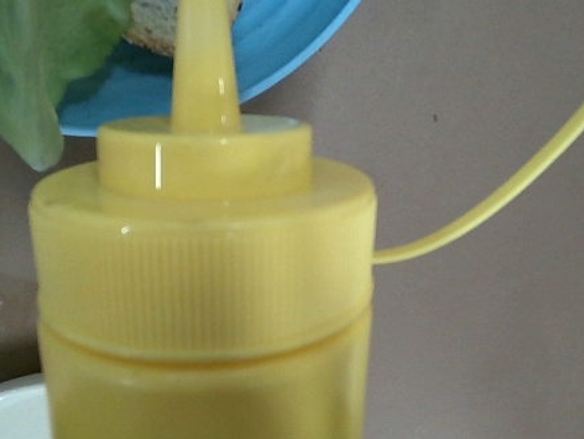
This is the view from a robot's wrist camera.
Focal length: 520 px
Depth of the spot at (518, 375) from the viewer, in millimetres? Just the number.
328
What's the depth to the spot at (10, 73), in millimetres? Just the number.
136
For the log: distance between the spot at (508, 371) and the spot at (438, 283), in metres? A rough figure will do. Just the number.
0.10
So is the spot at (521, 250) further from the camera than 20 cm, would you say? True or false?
true
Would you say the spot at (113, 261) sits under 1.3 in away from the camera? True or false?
false
